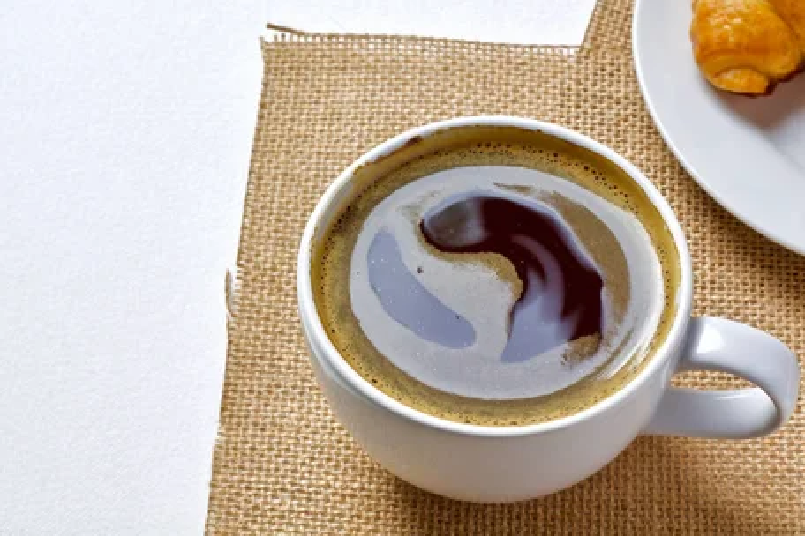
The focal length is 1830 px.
Operator: What's the distance between point x=518, y=342 and the white coffee cup at x=569, y=434?
Robot: around 29 millimetres
Operator: Depth-wise, the coffee cup rim at x=473, y=429 or point x=251, y=383: which comes first?
Robot: the coffee cup rim at x=473, y=429
Operator: What is the distance between the cup handle at x=733, y=402 and the coffee cup rim at x=473, y=429, measured point to point?
Robot: around 77 millimetres
Operator: From the camera, how far is the white coffee cup at x=569, y=434?
Robot: around 412 millimetres
Operator: Is the cup handle at x=733, y=402 farther from the camera than point x=498, y=92?
Robot: no
Operator: In terms of distance to the camera, which is greater: point x=518, y=342 or point x=83, y=200?
Robot: point x=83, y=200
